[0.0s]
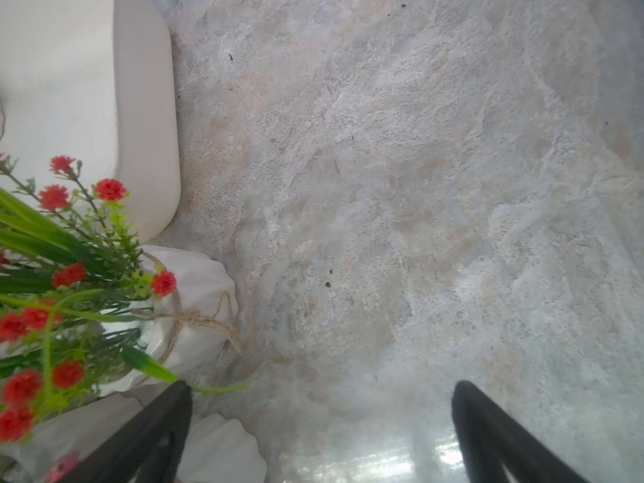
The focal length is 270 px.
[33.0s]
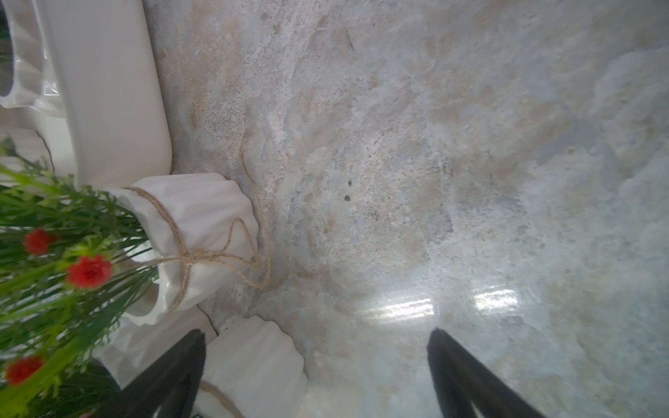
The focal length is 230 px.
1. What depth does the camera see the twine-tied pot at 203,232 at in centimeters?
16.0
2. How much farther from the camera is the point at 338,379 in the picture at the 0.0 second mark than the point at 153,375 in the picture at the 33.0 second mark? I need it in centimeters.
15.8
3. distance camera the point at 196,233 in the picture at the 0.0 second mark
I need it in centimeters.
27.7
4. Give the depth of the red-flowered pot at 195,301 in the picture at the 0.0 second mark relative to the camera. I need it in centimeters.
19.6
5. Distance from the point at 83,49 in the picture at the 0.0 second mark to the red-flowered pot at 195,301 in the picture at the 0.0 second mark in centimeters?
35.8
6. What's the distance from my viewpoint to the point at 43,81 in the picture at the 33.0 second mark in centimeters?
17.3
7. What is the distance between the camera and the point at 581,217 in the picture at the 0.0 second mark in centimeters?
20.2
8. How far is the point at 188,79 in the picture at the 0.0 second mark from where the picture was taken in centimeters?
30.8
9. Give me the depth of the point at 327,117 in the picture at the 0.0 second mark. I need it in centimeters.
26.1
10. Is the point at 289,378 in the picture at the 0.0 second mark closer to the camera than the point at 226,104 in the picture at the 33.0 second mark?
no
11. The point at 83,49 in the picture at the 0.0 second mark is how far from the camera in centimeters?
33.8
